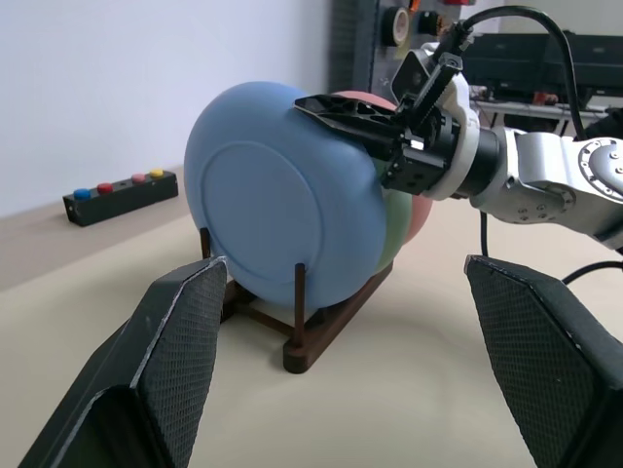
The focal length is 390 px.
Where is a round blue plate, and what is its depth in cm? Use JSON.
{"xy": [284, 192], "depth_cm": 27.2}
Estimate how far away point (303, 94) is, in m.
0.268
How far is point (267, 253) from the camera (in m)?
0.307
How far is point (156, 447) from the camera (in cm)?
6.2
